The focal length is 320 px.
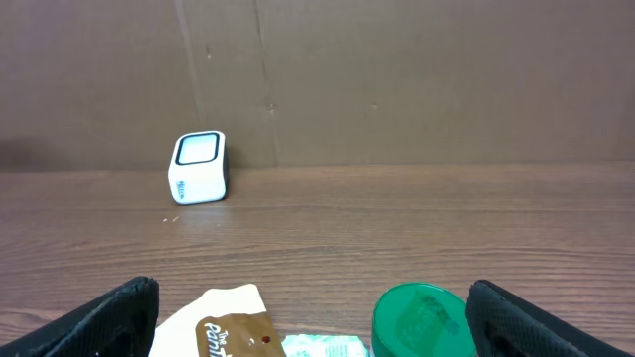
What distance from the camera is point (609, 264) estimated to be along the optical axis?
0.34 metres

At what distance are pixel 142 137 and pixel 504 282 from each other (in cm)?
68.2

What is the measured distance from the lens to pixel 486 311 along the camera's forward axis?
3.32 inches

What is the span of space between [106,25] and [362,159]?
0.53 m

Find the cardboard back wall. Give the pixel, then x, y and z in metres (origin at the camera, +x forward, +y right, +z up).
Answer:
(398,80), at (0.546, 0.142, 0.164)

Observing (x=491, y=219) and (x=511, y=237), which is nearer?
(x=511, y=237)

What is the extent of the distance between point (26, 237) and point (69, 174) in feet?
0.87

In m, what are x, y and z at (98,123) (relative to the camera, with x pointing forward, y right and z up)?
(0.672, -0.455, 0.113)

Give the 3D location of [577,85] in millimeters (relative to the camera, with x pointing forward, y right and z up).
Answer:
(508, 420, 146)

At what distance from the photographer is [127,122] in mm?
661

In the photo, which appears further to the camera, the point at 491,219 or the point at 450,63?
the point at 450,63

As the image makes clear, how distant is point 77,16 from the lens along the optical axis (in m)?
0.57

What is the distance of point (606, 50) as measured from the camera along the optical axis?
48.1 cm

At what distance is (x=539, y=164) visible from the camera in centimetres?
56.4

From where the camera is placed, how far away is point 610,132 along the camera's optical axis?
0.53 meters

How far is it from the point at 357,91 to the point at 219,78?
253 millimetres

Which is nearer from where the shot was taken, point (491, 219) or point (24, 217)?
point (491, 219)

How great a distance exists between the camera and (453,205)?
46.8cm
